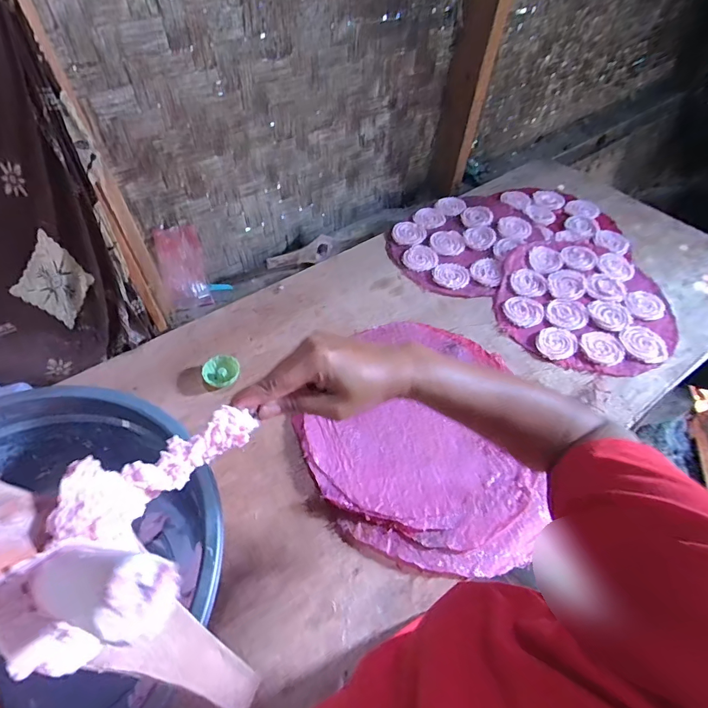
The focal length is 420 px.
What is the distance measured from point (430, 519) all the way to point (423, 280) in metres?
0.508

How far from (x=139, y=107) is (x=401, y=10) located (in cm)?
55.2

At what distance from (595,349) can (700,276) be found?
34.4 centimetres

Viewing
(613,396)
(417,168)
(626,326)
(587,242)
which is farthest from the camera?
(417,168)

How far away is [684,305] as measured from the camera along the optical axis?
2.669 feet

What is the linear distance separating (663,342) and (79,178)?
3.285 ft

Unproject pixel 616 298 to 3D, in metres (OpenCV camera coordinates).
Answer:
(0.530, -0.111, 0.843)

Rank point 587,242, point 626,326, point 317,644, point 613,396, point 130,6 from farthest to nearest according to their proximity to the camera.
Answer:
1. point 587,242
2. point 626,326
3. point 613,396
4. point 130,6
5. point 317,644

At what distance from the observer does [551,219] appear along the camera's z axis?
0.987 m

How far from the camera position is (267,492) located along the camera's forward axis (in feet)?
2.013

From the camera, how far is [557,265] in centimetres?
88.7

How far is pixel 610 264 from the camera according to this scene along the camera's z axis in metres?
0.884

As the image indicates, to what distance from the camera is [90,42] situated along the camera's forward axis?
59.6 centimetres

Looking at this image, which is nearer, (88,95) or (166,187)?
(88,95)

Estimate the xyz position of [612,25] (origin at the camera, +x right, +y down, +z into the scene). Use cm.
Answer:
(70.7, -90.0, 114.3)

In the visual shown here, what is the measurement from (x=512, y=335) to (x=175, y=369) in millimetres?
630

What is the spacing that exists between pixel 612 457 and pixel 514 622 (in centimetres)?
14.8

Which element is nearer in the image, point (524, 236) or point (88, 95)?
point (88, 95)

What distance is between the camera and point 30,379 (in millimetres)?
684

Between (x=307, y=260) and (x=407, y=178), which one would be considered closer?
(x=307, y=260)

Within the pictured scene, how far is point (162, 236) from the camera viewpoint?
856mm

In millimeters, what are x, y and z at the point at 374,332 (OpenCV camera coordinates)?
(38, -40, 784)

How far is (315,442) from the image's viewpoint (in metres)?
0.646
